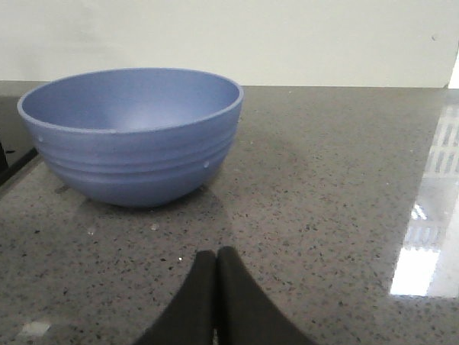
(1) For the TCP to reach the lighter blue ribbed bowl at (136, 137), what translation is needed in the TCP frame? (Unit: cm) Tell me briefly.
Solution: 4.3 cm left, 2.0 cm up and 9.4 cm forward, gripper frame.
